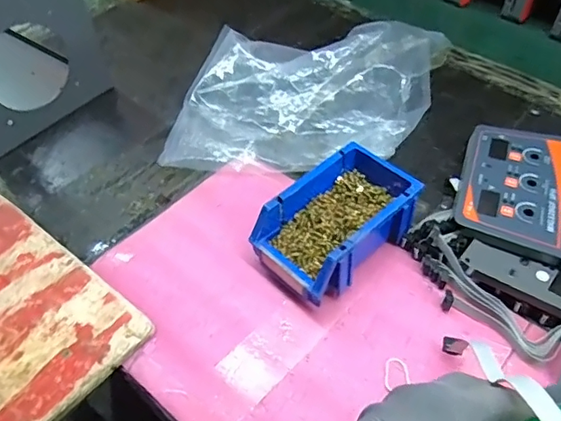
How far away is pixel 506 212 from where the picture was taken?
1.763 feet

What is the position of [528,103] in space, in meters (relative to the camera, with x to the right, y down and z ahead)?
(0.357, -0.153, 0.716)

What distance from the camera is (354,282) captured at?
1.734ft

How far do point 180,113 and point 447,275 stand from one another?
0.431 m

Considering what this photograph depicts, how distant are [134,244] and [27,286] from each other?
0.112 metres

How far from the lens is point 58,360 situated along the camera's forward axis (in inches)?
18.83

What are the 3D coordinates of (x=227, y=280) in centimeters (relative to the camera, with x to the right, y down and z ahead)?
(-5.6, 7.3, 53.7)

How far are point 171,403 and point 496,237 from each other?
36.1cm

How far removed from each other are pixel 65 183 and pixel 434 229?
17.99 inches

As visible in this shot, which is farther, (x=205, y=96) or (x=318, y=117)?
(x=205, y=96)

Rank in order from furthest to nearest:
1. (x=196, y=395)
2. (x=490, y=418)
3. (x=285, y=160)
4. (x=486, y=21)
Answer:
(x=486, y=21) > (x=285, y=160) > (x=196, y=395) > (x=490, y=418)

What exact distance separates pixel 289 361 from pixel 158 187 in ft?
0.947

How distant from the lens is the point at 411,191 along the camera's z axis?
1.668 ft

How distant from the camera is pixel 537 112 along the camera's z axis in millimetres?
696

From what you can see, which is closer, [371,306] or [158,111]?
[371,306]

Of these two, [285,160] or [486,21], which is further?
[486,21]

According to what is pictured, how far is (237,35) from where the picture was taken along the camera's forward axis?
795mm

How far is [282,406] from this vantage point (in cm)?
44.9

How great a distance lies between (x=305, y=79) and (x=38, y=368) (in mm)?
472

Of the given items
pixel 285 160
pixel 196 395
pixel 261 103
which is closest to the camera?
pixel 196 395

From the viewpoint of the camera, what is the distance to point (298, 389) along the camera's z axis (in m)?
0.460

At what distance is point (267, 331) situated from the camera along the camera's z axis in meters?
0.496

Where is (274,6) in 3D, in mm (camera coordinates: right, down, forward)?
(-11, -384, 960)
